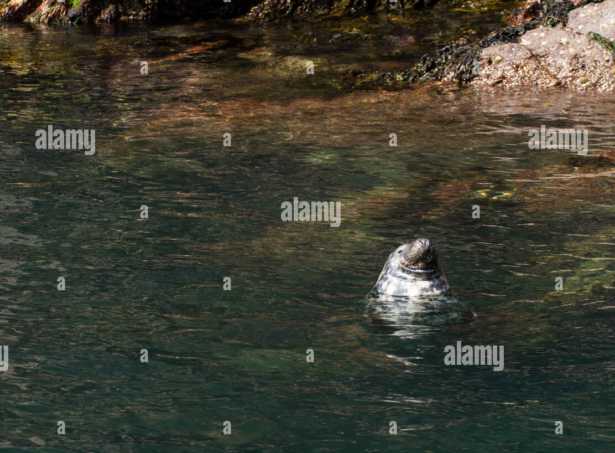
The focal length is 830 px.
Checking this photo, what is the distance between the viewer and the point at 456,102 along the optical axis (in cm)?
1277

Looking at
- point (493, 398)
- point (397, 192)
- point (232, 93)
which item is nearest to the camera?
point (493, 398)

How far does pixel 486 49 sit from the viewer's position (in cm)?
1416

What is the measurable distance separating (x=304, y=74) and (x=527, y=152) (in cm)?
561

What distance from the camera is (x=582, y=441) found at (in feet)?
14.7

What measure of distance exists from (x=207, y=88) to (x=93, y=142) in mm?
3481

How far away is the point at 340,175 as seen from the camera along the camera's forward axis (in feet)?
31.3

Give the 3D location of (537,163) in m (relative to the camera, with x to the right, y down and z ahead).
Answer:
(2.73, -0.75, 9.88)

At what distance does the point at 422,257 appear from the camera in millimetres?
6291

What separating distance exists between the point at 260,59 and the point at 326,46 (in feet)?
5.10

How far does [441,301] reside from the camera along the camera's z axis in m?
6.29

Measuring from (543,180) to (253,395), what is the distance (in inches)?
213

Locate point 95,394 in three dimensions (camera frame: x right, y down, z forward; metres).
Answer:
(-1.28, 1.01, 5.01)

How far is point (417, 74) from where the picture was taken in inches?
557

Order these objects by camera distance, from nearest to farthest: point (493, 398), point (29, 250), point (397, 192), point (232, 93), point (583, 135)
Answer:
point (493, 398) → point (29, 250) → point (397, 192) → point (583, 135) → point (232, 93)

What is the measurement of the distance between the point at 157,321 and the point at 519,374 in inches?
101

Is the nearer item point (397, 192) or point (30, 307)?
point (30, 307)

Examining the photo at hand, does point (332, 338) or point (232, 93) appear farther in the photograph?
point (232, 93)

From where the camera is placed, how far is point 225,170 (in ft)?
32.0

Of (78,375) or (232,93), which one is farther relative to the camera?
(232,93)

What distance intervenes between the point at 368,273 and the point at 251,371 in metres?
1.96

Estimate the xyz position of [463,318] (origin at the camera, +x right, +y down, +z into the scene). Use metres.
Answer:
(1.13, 0.67, 6.05)

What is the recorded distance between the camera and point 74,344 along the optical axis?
18.6 feet
